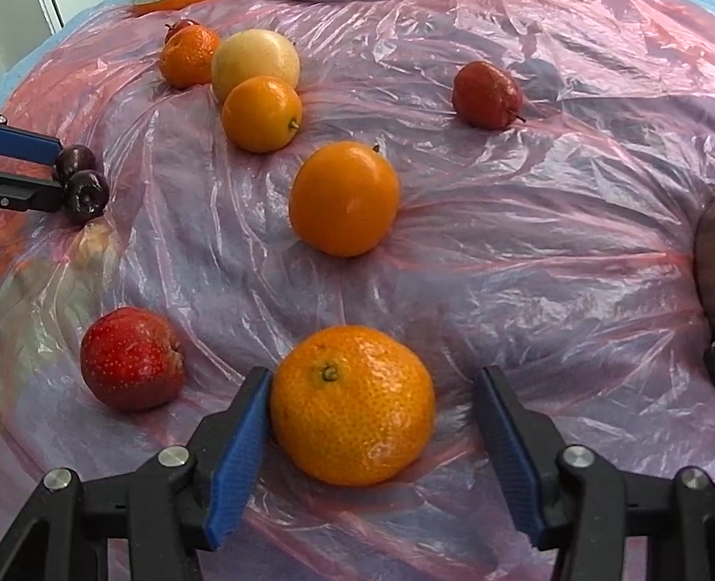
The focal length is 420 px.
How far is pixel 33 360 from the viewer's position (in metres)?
0.13

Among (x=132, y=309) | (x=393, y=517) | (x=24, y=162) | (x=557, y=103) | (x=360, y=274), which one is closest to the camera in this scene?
(x=393, y=517)

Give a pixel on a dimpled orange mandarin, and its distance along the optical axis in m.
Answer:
(352,405), 0.097 m

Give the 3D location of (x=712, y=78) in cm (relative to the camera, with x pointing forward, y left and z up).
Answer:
(16.4, -21.9, 12.7)

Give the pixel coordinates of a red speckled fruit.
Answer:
(132,367)

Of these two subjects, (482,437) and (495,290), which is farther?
(495,290)

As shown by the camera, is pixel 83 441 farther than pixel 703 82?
No

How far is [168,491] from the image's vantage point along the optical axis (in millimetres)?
67

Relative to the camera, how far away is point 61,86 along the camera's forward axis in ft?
0.77

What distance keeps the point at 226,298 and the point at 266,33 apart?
15.2cm

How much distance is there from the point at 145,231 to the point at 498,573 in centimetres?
17.9

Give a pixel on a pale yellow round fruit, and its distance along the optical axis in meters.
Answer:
[255, 63], 0.191 meters

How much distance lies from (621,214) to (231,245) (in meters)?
0.16

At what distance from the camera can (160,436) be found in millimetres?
115

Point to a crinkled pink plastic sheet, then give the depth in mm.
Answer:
[559,231], 141 mm

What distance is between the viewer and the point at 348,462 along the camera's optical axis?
3.78 inches

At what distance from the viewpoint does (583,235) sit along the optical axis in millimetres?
139

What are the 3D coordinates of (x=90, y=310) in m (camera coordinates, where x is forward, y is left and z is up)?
(0.146, 0.108, -0.010)

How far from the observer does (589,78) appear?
182 mm

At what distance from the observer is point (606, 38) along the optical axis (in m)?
0.22

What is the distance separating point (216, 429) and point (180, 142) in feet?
0.53
